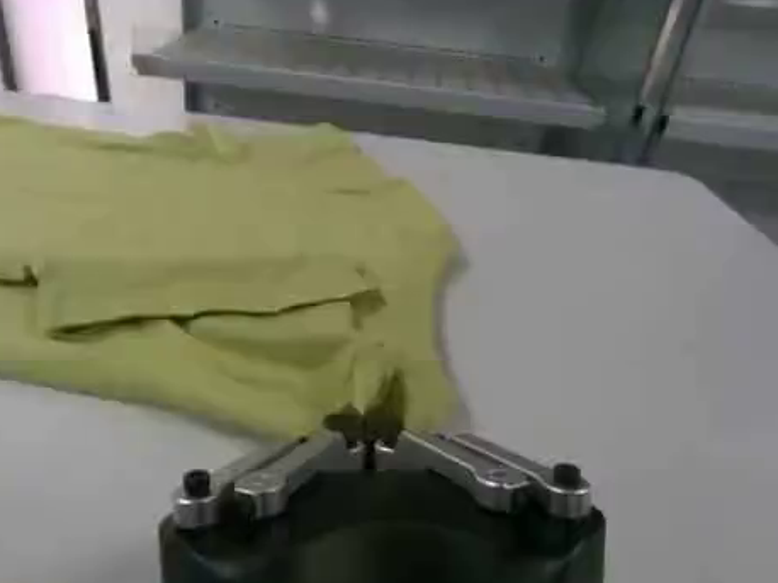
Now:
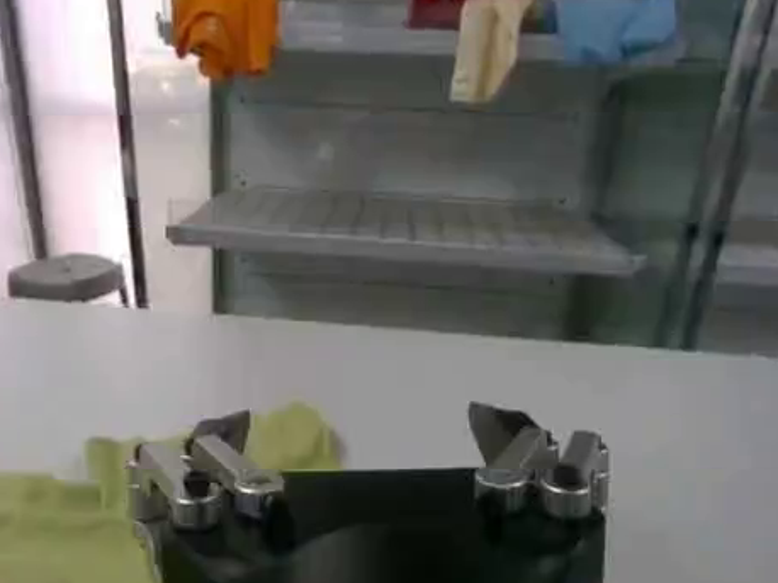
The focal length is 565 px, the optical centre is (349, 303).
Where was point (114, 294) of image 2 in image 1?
hidden
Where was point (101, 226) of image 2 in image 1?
[68, 64]
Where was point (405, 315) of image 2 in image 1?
hidden
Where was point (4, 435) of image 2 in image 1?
out of view
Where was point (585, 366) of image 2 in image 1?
[498, 167]
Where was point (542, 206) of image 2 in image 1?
[520, 63]
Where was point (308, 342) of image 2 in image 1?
[246, 135]
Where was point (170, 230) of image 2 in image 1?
[136, 59]
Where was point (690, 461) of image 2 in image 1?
[560, 230]
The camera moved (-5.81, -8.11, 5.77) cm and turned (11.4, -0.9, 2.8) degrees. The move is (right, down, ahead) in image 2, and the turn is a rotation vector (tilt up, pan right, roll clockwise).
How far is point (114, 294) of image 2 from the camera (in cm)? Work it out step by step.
In image 1: hidden, so can't triangulate
Estimated depth ≈ 160.5 cm
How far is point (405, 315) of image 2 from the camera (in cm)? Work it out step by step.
In image 1: hidden, so can't triangulate
Estimated depth ≈ 144.5 cm
